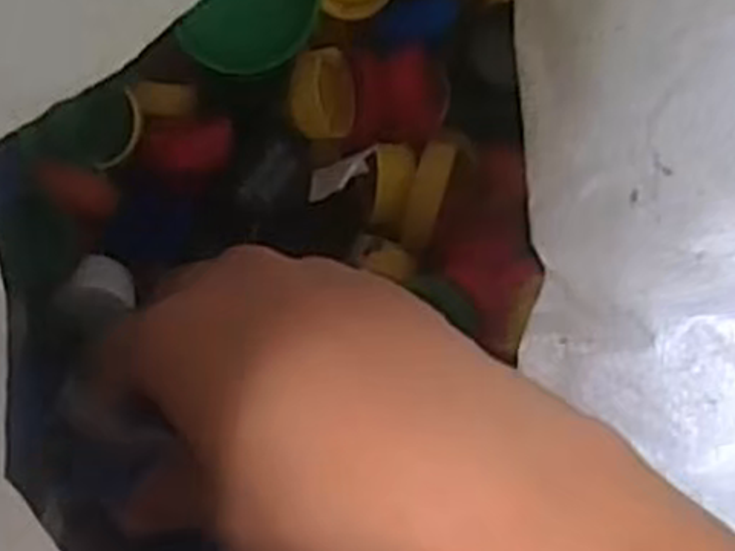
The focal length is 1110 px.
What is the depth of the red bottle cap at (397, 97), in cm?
39.8
